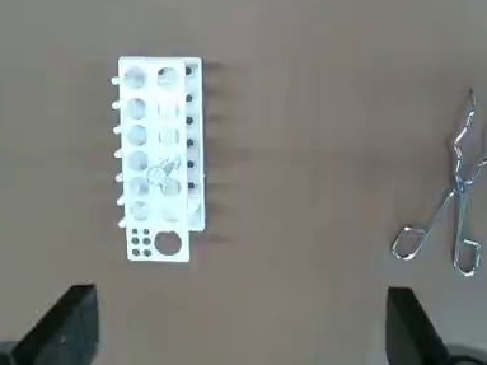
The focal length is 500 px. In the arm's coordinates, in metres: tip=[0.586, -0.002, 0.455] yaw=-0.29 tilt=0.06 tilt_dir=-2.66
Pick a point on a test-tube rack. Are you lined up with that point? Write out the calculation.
Test-tube rack: pixel (162, 158)
Going straight down, the gripper lands at: (286, 113)
Offset right in the picture: about -0.130 m
Offset up in the picture: about -0.037 m
Picture right, in the arm's axes = (cos(yaw), sin(yaw)) = (cos(-0.29), sin(-0.29)) = (0.958, -0.286)
Picture up, in the arm's axes = (-sin(yaw), cos(yaw)) = (0.286, 0.958)
Move = offset right * picture right + offset up * picture up = -0.130 * (0.958, -0.286) + (-0.037) * (0.286, 0.958) = (-0.135, 0.002) m
Target = tip + move = (0.586, -0.002) + (-0.135, 0.002) = (0.451, 0.000) m
Distance to move = sqrt((-0.135)^2 + 0.002^2) = 0.135 m
Lined up (within 0.02 m)? 0.135 >= 0.02, so no
